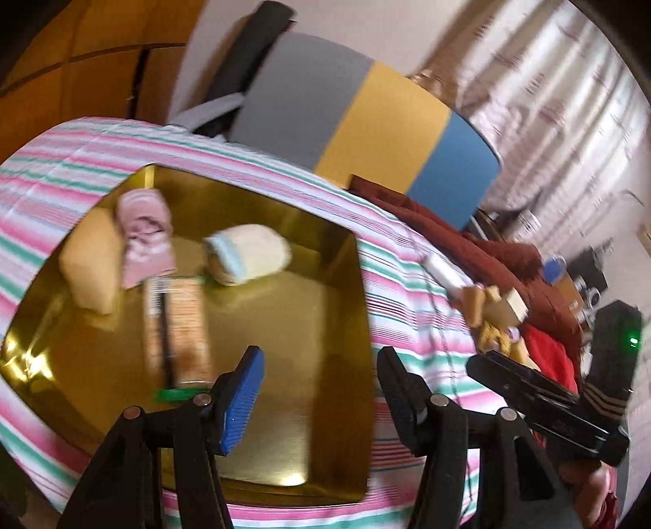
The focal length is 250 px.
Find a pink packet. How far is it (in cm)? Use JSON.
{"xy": [145, 240], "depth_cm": 18.8}
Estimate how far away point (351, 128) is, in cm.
80.3
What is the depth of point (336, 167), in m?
0.90
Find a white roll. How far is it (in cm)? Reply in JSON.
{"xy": [248, 259], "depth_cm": 21.5}
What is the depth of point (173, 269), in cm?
20.1
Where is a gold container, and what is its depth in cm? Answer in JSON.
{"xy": [293, 322], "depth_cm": 24.1}
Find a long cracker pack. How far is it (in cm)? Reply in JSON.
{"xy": [179, 326], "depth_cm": 16.7}
